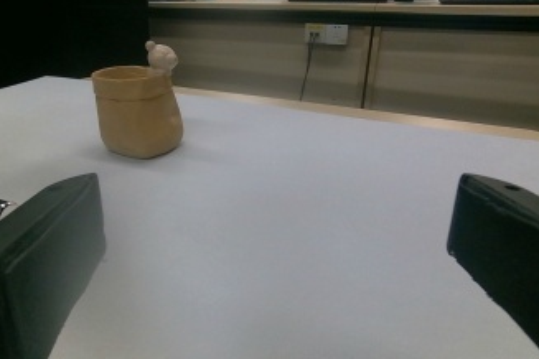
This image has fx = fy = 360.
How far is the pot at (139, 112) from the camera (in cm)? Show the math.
Actual size ~ 7.5 cm
Edges: (96, 103), (175, 97)
Apparent size = sqrt((175 - 96)**2 + (103 - 97)**2) = 79 px
Distance = focal length * actual size / apparent size = 360 * 7.5 / 79 = 34.2 cm
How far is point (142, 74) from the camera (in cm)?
38.0
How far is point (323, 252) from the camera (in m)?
0.228
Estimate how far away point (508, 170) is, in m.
0.319
